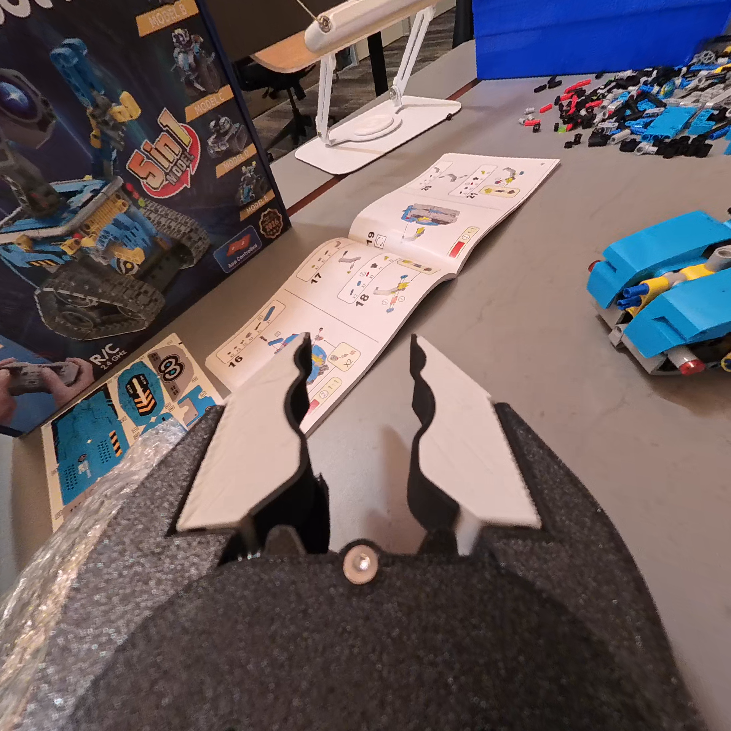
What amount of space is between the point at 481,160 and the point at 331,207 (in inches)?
6.96

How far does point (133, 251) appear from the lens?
0.837 feet

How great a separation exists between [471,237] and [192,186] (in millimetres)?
242

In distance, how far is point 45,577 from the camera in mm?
137

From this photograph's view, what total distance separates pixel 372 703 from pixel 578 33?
2.069 ft

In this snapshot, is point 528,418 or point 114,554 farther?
point 528,418

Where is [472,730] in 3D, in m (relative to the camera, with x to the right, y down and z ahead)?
(0.013, 0.044, 0.037)

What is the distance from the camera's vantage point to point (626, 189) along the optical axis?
0.260m

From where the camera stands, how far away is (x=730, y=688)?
0.339 ft

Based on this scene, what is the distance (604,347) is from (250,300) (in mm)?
283

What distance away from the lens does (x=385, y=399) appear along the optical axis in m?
0.199

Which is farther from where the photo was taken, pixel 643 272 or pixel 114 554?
pixel 643 272

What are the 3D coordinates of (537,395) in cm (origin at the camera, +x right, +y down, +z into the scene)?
(10.0, 1.7, 17.7)

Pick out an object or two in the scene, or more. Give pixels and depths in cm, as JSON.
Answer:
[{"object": "white lamp stand", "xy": [379, 130], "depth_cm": 44.5}, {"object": "sticker sheet", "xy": [118, 411], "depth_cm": 25.2}, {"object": "tall toy box", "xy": [118, 178], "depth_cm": 22.7}, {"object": "open instruction booklet", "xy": [379, 272], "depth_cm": 24.8}]

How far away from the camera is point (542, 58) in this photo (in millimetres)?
422

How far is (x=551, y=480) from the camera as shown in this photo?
0.229ft

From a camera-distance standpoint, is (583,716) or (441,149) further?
(441,149)

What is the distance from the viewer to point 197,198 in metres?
0.272
